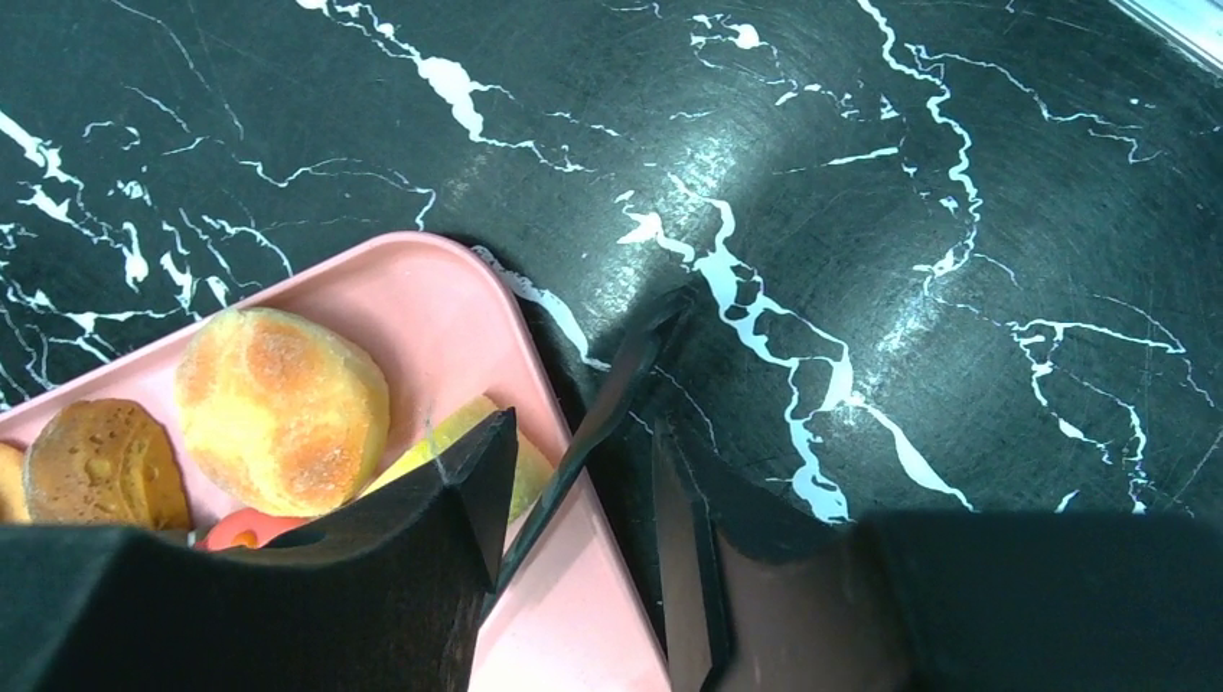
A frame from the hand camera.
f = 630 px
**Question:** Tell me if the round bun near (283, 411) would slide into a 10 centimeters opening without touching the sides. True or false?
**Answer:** true

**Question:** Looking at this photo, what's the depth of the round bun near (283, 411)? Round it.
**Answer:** Looks like 0.18 meters.

